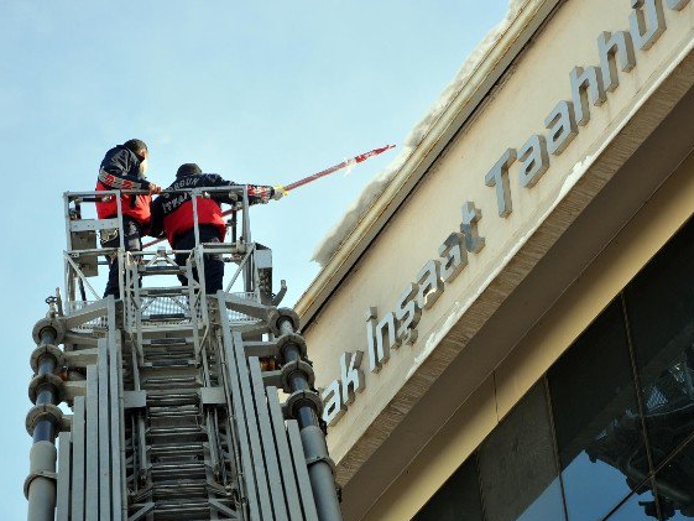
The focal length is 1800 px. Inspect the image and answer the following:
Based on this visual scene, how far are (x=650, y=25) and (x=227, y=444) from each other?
6.45m

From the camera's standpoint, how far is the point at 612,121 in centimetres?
1764

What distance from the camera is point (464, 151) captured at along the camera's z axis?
2020 cm

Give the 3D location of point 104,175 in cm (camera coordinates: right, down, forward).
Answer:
(-254, -90, 1890)

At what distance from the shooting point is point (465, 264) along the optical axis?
19708mm

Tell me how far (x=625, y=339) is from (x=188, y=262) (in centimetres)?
470

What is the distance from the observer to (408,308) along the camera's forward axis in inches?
810

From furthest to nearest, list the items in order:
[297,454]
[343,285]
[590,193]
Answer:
1. [343,285]
2. [590,193]
3. [297,454]

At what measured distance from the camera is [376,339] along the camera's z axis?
69.3 feet

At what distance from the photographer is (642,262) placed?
18.3 m

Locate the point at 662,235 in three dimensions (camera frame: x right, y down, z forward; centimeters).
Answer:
(316, -25, 1809)

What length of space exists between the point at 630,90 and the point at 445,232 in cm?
349

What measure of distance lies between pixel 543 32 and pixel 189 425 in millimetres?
7055

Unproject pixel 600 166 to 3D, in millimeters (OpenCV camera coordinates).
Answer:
(2500, -927, 17777)

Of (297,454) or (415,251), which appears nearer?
(297,454)

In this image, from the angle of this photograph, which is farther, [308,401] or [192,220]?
[192,220]

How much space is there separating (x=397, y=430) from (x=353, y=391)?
94 centimetres

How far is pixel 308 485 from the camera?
1250cm

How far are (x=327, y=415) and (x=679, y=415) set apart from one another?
18.5ft

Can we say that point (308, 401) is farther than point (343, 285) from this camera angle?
No

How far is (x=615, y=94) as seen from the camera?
1775cm

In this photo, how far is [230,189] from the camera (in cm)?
1836

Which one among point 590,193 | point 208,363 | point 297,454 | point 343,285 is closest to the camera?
point 297,454
